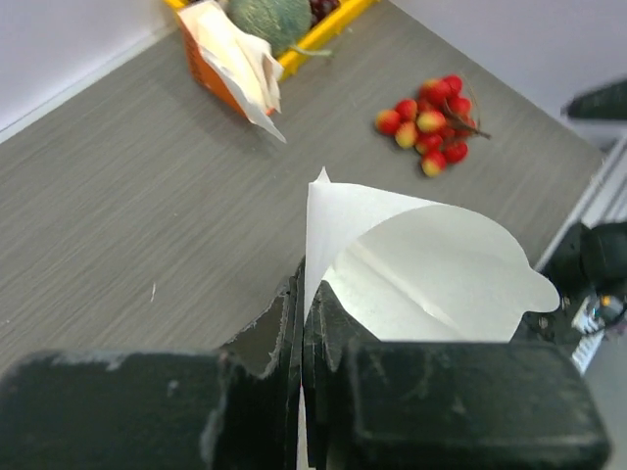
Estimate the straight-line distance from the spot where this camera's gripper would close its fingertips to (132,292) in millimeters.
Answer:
426

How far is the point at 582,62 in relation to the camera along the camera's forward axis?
0.614 m

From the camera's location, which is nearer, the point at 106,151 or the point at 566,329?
the point at 566,329

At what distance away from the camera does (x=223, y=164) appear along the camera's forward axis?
580 mm

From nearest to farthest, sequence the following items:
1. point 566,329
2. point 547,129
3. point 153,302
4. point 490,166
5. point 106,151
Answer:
1. point 153,302
2. point 566,329
3. point 106,151
4. point 490,166
5. point 547,129

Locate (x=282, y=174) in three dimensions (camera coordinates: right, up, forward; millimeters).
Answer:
(-48, 94, 584)

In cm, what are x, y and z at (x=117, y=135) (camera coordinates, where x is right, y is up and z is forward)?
(-29.9, 15.4, 57.9)

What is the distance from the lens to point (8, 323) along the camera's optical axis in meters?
0.473

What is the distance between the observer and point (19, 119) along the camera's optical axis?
1.880 feet

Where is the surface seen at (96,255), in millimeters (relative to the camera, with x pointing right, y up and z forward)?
(-293, -24, 513)

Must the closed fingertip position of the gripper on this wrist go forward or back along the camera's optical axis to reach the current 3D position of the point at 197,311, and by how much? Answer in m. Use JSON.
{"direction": "forward", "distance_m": 0.352}

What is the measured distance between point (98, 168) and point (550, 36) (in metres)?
0.741

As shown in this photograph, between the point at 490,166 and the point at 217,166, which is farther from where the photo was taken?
the point at 490,166

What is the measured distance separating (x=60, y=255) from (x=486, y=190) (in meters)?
0.631

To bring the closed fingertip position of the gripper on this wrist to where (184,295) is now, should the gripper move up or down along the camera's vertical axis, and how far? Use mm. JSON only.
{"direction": "down", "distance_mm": 59}

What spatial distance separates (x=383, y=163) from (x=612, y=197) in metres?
0.390

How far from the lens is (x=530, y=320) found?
538 mm

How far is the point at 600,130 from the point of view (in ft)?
2.237

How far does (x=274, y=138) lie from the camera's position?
60.5 cm

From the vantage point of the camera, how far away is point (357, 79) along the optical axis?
2.175 ft

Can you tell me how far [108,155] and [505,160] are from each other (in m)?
0.627

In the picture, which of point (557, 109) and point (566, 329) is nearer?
point (566, 329)

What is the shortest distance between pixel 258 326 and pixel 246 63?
53.0cm

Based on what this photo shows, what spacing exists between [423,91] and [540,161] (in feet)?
0.764

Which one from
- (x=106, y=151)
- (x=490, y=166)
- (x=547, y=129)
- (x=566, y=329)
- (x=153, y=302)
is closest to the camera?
(x=153, y=302)

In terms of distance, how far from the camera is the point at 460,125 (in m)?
0.574

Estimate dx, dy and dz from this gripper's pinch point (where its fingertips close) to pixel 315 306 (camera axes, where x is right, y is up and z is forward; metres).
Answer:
(0.004, -0.001, -0.042)
